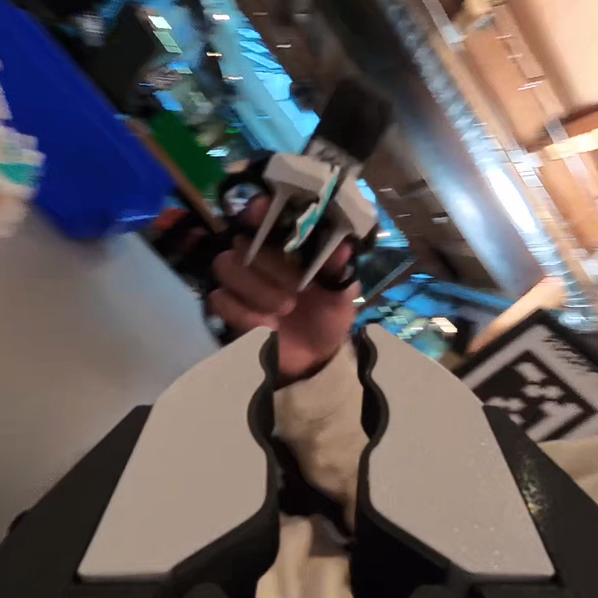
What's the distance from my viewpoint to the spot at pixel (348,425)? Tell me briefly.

In camera coordinates, the spot at pixel (348,425) has a depth of 399 mm.

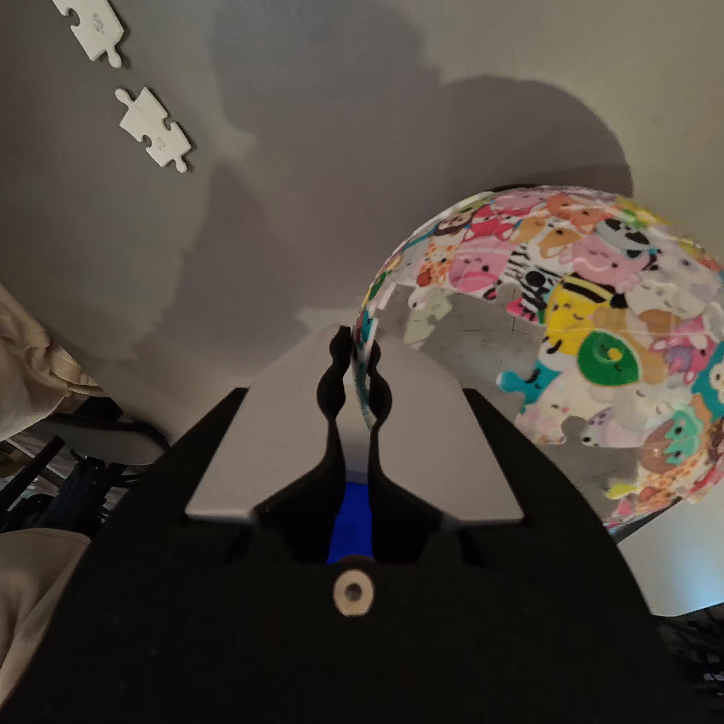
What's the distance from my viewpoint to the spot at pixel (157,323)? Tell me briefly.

In camera coordinates, the spot at pixel (157,323) has a depth of 288 mm.

